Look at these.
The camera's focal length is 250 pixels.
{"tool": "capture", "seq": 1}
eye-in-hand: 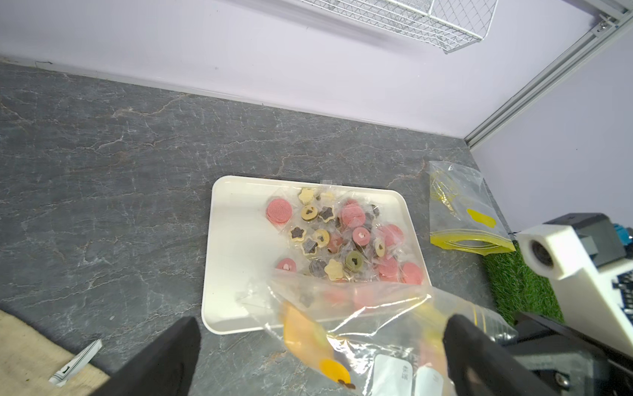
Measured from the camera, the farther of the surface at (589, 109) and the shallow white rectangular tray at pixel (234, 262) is the surface at (589, 109).
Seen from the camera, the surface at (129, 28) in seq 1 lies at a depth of 42.8 centimeters.
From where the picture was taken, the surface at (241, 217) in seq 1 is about 41.9 centimeters away.
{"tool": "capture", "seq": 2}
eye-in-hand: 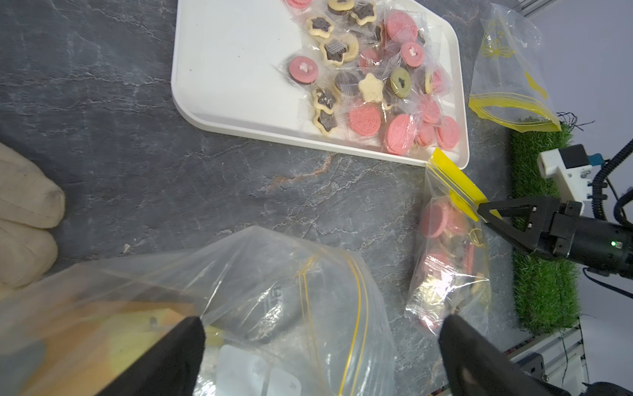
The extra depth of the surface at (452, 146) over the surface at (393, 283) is 6.3 centimeters.
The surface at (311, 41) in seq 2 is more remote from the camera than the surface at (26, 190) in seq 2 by 12.5 centimeters.
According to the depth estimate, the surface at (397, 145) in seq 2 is 30.1 centimeters from the camera.
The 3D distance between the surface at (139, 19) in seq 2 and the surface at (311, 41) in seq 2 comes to 16.1 centimeters.
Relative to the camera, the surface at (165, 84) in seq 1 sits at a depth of 49.6 centimeters.
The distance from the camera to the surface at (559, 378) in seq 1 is 15.6 centimeters.
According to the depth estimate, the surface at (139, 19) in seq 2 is 20.2 centimeters from the camera.
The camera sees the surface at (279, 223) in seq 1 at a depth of 43.5 centimeters.
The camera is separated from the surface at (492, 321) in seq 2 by 40.3 centimeters.
